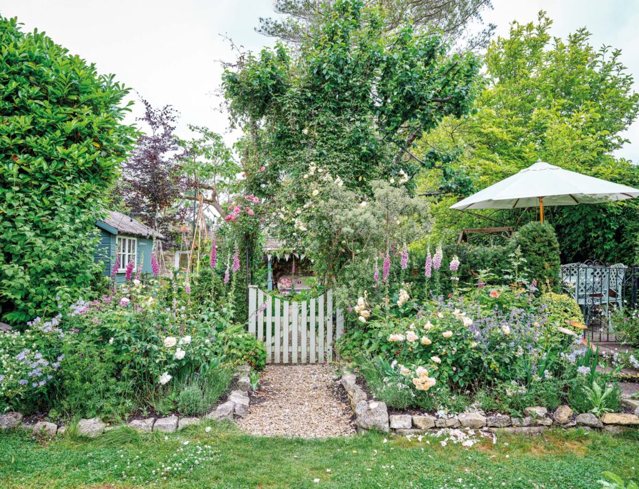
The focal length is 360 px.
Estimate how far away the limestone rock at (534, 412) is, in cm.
304.7
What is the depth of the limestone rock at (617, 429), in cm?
299.8
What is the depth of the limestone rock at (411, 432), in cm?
298.6
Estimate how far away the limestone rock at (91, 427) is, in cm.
286.5
